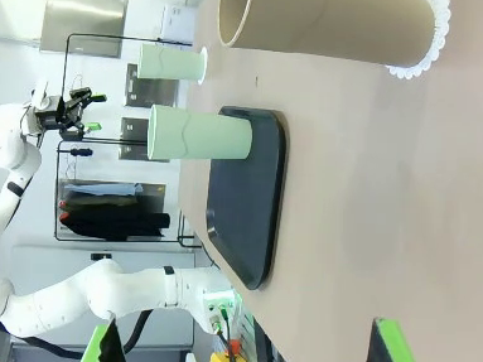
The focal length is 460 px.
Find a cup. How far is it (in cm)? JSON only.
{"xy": [179, 133], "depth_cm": 67.6}
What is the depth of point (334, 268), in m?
0.469
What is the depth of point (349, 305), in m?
0.439
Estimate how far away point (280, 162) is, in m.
0.600
